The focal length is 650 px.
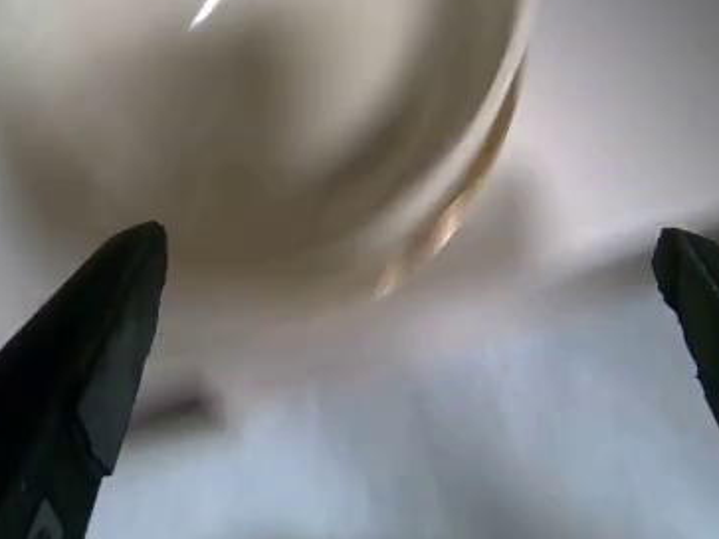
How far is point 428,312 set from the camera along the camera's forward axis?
213 mm

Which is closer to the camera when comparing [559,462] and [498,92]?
[498,92]

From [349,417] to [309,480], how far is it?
0.073 metres

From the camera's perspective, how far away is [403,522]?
60.4cm

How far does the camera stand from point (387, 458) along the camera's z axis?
614 mm

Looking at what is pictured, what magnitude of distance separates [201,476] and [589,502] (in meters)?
0.372

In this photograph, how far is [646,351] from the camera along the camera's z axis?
0.561m

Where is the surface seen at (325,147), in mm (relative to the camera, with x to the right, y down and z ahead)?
(-12, -43, 230)

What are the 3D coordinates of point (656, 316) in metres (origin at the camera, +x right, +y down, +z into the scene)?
(0.259, 0.041, 0.563)

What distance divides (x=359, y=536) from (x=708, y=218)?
0.508 metres

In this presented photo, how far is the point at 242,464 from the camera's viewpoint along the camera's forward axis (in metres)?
0.652

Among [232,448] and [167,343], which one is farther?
[232,448]

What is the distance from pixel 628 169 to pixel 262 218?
0.405ft

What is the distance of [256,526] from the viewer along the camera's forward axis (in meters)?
0.642

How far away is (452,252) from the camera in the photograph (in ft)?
0.699

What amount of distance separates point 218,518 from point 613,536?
1.215 feet

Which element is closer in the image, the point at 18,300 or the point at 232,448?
the point at 18,300

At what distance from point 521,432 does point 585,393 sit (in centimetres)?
6.6

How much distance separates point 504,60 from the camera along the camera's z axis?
215mm

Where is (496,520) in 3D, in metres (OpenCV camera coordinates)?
(0.122, 0.224, 0.582)

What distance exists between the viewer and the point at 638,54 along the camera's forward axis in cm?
20.3
